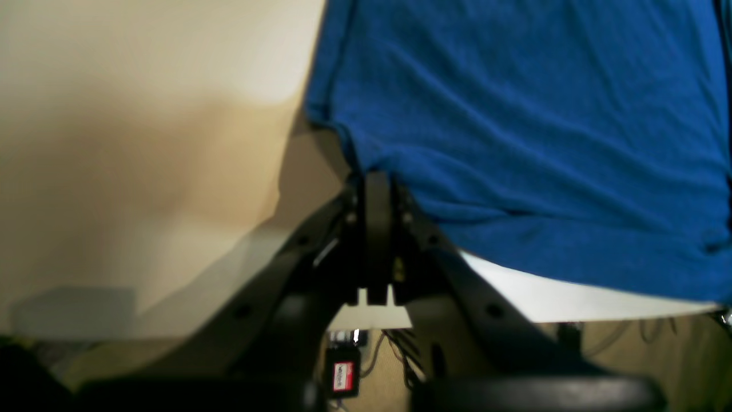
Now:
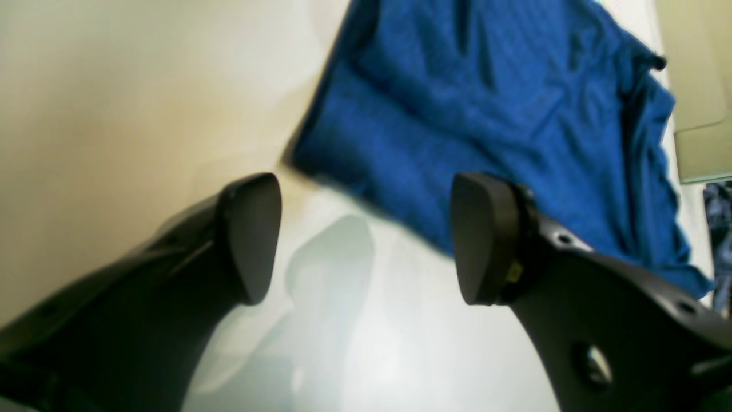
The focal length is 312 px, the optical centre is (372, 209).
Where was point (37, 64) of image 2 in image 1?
out of view
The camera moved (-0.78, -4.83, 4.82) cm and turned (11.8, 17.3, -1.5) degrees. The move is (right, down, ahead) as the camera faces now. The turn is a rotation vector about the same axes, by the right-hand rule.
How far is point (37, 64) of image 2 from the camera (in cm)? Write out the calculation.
Same point in image 1: out of view, so can't triangulate
Estimated depth ≈ 9.5 cm
